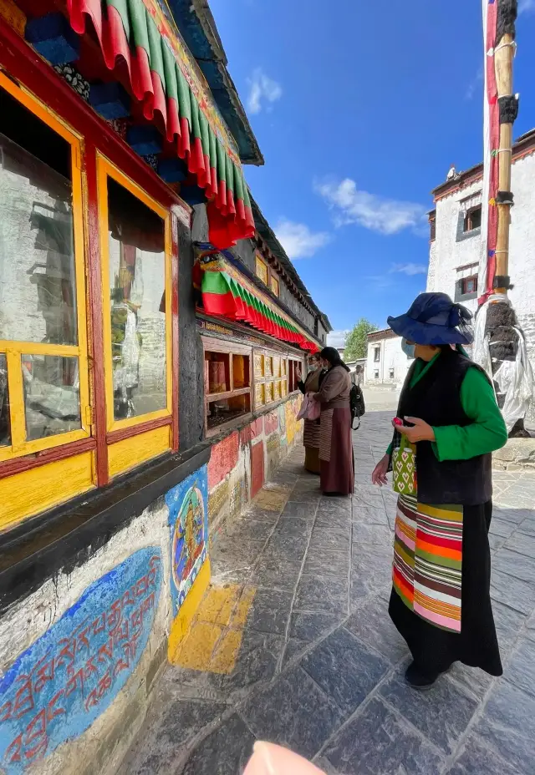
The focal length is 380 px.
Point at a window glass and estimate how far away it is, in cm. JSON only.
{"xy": [136, 305], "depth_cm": 166.8}
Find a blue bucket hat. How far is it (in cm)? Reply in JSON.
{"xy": [434, 321], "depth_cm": 152.7}
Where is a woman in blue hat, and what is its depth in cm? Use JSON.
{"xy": [442, 497], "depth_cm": 150.5}
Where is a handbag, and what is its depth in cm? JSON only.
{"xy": [405, 468], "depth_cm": 161.1}
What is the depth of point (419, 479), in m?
1.558
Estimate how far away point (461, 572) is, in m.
1.540
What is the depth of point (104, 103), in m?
1.294
